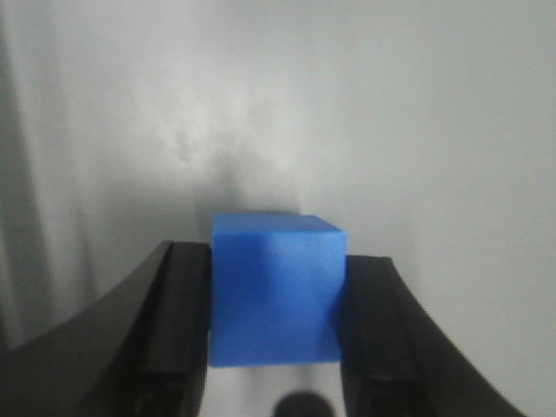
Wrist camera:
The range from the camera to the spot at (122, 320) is 77 mm.
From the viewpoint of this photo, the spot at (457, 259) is 168 mm away.
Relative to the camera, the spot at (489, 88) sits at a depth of 165 mm.
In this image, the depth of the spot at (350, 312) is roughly 99 mm.
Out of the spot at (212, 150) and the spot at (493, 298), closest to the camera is the spot at (212, 150).
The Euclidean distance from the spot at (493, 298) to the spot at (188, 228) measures 125 mm.
